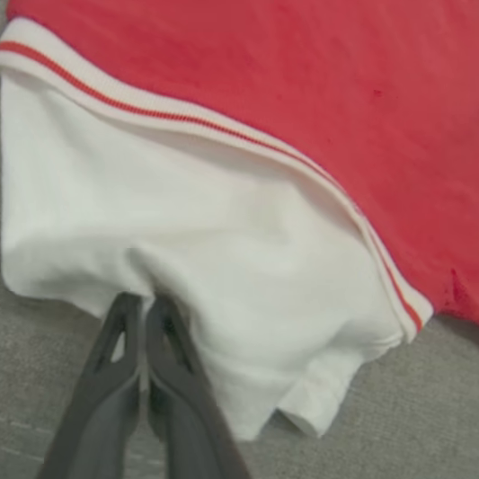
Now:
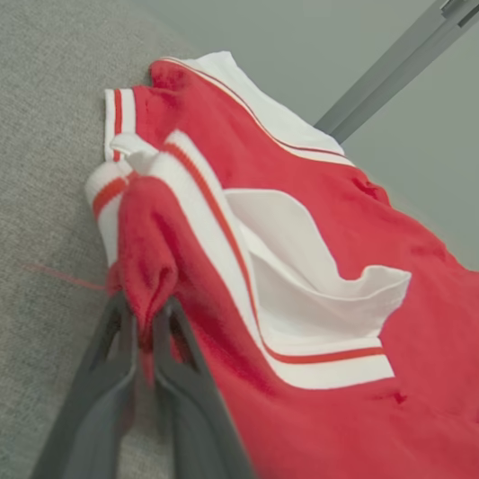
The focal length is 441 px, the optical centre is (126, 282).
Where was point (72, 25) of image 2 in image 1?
out of view
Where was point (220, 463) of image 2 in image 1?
on the gripper
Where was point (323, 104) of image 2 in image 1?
out of view
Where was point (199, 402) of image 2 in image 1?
on the gripper
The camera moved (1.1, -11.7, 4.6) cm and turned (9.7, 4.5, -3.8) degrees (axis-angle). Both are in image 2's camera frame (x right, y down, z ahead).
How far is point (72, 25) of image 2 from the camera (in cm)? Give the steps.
Match in image 1: out of view, so can't triangulate
Depth ~ 23.4 cm
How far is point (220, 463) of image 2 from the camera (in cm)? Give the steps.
Match in image 1: it moves with the camera, so can't triangulate
Depth ~ 6.3 cm
